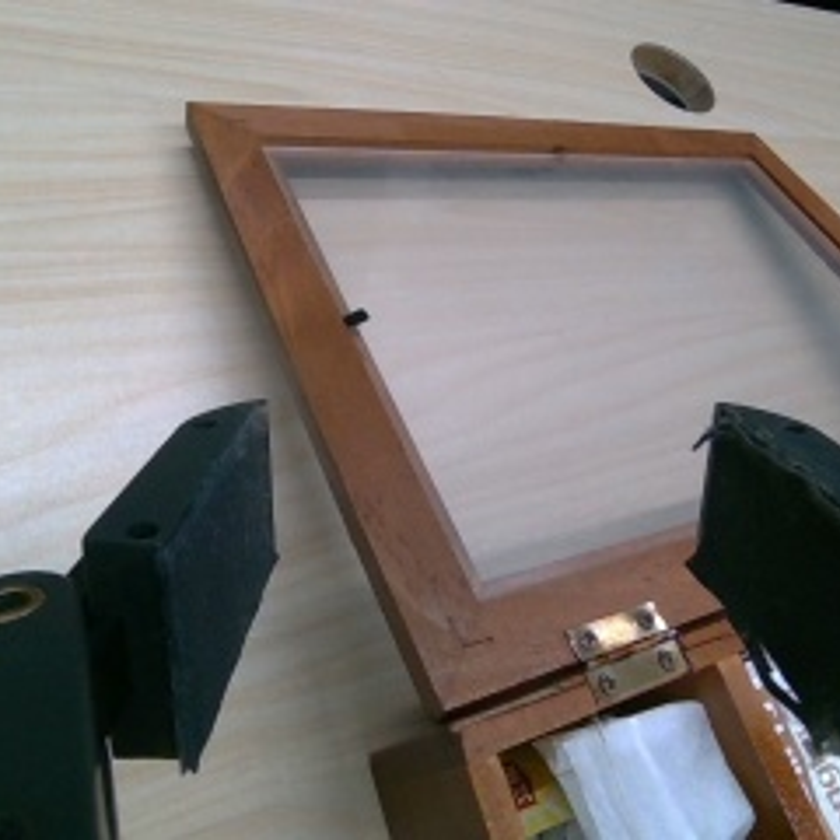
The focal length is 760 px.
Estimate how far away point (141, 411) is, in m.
0.194
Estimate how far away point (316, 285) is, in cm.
19.7
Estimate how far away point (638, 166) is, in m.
0.323
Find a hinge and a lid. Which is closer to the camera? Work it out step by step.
Hinge: at (631, 652), depth ≈ 15.4 cm
Lid: at (544, 285), depth ≈ 27.2 cm
Comparison: 15.4 < 27.2
Closer: hinge
